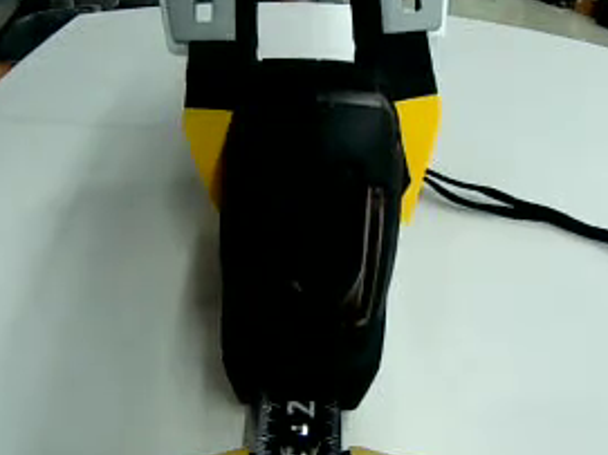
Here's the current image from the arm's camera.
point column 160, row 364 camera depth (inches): 6.0
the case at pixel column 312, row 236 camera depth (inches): 4.3
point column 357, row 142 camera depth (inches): 4.3
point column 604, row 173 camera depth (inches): 10.0
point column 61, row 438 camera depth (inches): 5.0
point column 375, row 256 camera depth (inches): 4.3
